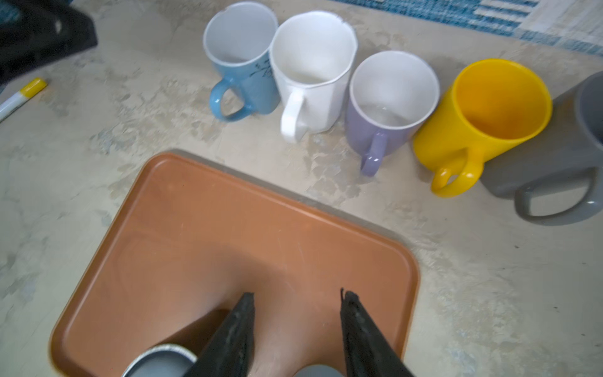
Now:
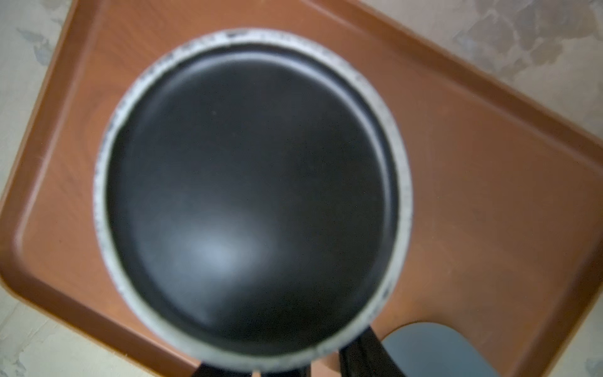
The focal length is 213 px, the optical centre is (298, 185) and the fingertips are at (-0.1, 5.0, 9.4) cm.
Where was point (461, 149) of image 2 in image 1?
[318, 245]
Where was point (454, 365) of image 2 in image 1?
out of view
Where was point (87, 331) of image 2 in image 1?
out of view
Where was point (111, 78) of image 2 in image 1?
[137, 229]
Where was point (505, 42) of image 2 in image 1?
[332, 189]
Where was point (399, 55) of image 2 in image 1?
[279, 202]
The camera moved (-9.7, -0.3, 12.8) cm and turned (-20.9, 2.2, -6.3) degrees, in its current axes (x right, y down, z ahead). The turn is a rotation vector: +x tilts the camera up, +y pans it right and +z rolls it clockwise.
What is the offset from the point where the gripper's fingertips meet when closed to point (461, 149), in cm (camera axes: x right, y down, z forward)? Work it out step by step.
Match in image 1: (318, 245)
Lens distortion: small
With the camera's turn undone = (318, 245) rotated by (20.9, -2.2, 6.3) degrees = (307, 167)
Shift in x = 307 − 461 = -154 px
Pixels from centre = 307 − 298 = 9 px
Depth = (focal length × move right − pixels from centre × move ahead) / shift = (213 × (-9.7) − 9 × 12.8) / (-154) = (-2066.1 − 115.2) / (-154) = -2181.3 / (-154) = 14.2 cm
Right of the camera ≈ 11.0 cm
Down from the camera ≈ -2.3 cm
Offset = (right, down, depth) − fingertips = (11.0, -2.3, 14.2) − (-0.1, 5.0, 9.4) = (11.1, -7.3, 4.8) cm
Between the fingers? no
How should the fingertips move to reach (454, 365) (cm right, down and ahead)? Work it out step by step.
Match in image 1: out of view, so can't triangulate
Depth by eye ≈ 12.1 cm
Right of the camera ≈ 9.0 cm
Down from the camera ≈ 9.6 cm
Offset = (right, down, depth) − fingertips = (9.0, 9.6, 12.1) − (-0.1, 5.0, 9.4) = (9.1, 4.6, 2.7) cm
Between the fingers? no
